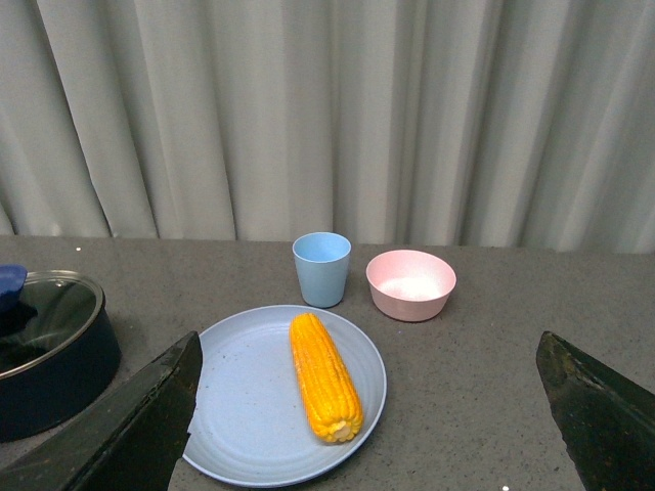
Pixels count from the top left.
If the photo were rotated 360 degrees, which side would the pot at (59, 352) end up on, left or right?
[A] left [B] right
[A]

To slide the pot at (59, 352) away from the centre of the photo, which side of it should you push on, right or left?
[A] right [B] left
[A]

